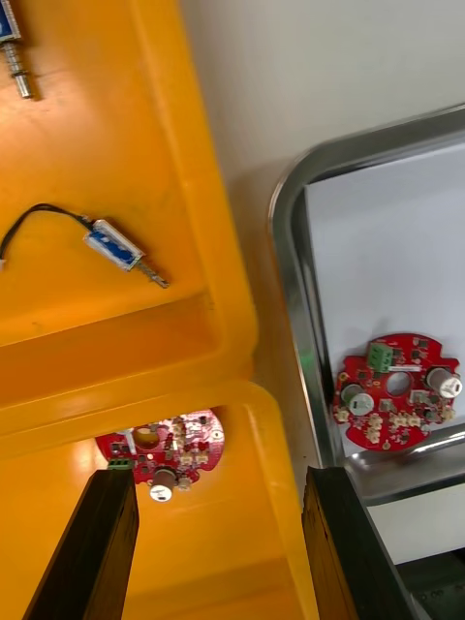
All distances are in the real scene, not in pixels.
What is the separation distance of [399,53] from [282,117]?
68mm

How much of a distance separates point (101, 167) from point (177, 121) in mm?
81

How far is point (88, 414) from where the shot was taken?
186mm

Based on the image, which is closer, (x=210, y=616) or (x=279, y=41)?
(x=279, y=41)

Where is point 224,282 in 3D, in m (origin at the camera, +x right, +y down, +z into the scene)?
(0.000, -0.008, 0.165)

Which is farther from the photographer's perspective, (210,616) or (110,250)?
(210,616)

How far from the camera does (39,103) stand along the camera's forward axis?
0.19 meters

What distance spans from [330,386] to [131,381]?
0.486ft

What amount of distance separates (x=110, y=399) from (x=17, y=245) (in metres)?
0.11

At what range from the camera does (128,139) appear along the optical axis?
0.20 metres

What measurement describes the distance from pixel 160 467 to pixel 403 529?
0.796ft

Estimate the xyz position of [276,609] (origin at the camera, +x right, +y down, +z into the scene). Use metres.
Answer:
(0.049, 0.283, 0.344)

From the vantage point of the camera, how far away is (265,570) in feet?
1.13

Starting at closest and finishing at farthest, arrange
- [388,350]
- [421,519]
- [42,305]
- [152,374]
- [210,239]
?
[210,239]
[152,374]
[42,305]
[388,350]
[421,519]

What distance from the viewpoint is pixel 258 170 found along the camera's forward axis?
213 mm

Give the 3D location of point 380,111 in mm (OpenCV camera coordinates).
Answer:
(86, -103, 207)

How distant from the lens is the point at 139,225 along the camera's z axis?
0.22m

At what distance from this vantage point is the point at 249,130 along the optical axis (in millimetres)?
205

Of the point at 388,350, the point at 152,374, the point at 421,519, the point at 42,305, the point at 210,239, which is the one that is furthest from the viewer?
the point at 421,519

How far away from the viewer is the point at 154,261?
0.23m

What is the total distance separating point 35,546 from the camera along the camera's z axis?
12.09 inches

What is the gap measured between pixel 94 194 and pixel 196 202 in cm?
8.5
